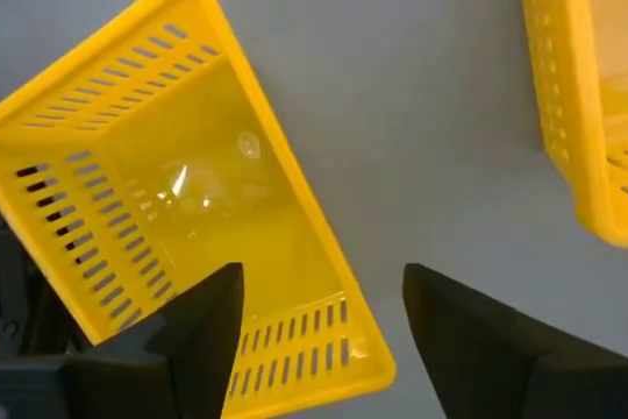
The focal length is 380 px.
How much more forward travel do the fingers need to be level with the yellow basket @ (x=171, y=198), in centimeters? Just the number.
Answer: 12.9
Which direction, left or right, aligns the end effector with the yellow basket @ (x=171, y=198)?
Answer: left
